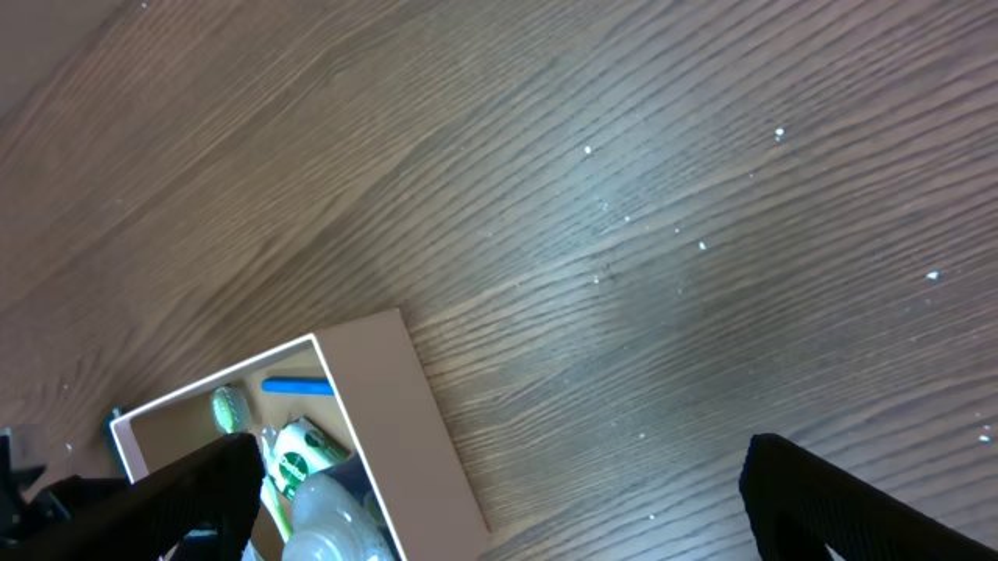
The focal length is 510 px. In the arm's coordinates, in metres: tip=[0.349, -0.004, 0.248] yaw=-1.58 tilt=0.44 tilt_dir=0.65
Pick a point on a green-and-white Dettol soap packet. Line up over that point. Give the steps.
Green-and-white Dettol soap packet: pixel (306, 451)
Spot straight below the gripper: (601, 298)
Gap right in the picture ≈ -0.219 m
Gap up in the picture ≈ -0.126 m
Picture right, in the arm's axes = (cos(yaw), sin(yaw)) = (cos(-1.58), sin(-1.58)) = (-0.009, -1.000)
Picture up, in the arm's axes = (-sin(yaw), cos(yaw)) = (1.000, -0.009)
Move = gap right × picture right + gap up × picture up = -0.219 × (-0.009, -1.000) + (-0.126) × (1.000, -0.009) = (-0.124, 0.220) m
Target = tip + move = (0.349, -0.004) + (-0.124, 0.220) = (0.225, 0.216) m
Length of the move = √((-0.124)² + 0.220²) = 0.253 m
Already lined up (within 0.02 m)? 0.253 ≥ 0.02, so no
